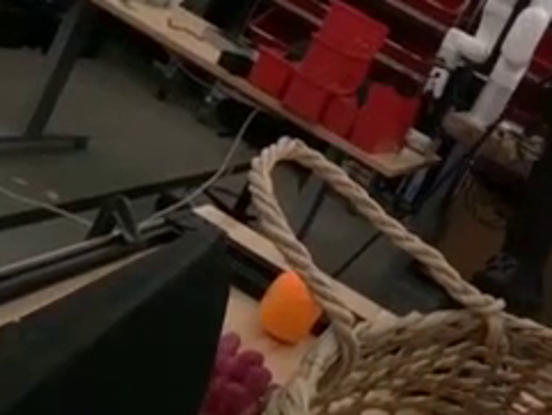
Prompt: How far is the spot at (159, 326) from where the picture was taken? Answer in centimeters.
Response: 9 cm

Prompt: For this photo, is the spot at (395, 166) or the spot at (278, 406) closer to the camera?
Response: the spot at (278, 406)

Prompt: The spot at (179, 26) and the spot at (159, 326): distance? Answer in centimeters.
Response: 292 cm

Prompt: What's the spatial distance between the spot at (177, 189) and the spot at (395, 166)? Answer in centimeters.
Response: 170 cm

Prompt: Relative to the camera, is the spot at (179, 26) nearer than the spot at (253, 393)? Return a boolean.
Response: false

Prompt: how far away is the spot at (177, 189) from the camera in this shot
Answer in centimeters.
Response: 386 cm

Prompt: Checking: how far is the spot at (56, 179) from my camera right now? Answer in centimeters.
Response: 337 cm

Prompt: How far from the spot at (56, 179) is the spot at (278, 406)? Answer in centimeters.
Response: 318 cm

